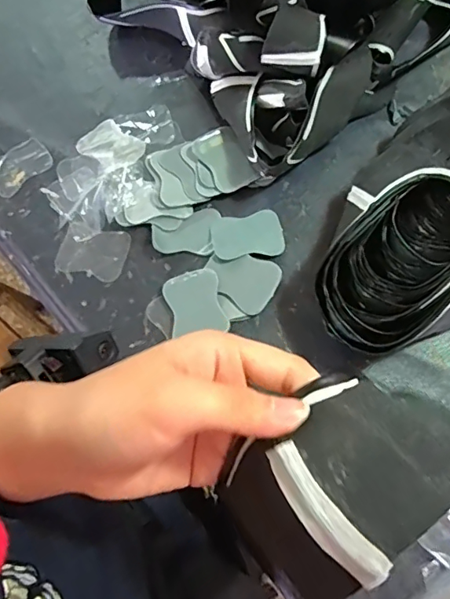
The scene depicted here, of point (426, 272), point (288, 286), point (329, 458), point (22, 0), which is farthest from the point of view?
point (22, 0)

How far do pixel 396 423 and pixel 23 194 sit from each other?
50.9cm

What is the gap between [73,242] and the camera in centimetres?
54.9

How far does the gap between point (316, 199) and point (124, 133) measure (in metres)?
0.252

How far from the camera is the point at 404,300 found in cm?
43.6

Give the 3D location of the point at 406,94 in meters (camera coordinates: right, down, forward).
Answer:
(0.229, -0.258, 0.573)

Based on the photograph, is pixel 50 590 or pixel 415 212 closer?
pixel 50 590

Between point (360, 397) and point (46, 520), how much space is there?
7.04 inches

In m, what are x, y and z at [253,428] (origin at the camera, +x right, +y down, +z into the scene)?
(0.012, 0.050, 0.201)

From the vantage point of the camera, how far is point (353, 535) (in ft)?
0.618

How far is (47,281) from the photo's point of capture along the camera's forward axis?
21.53 inches

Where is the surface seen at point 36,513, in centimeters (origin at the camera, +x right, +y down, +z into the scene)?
(-9.7, 10.9, 27.3)

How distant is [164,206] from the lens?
0.536 m

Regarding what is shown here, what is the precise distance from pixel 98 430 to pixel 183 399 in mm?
36

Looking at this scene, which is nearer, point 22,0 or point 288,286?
point 288,286

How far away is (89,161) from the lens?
0.577 m

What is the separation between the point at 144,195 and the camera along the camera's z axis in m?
0.552

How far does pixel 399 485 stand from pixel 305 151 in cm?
38.9

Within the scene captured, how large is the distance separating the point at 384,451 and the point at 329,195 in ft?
1.267

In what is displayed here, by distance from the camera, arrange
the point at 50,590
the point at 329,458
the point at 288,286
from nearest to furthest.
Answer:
the point at 329,458
the point at 50,590
the point at 288,286

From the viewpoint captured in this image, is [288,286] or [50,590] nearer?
[50,590]

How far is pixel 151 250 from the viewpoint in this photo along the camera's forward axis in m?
0.546

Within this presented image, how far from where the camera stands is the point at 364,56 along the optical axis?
20.23 inches
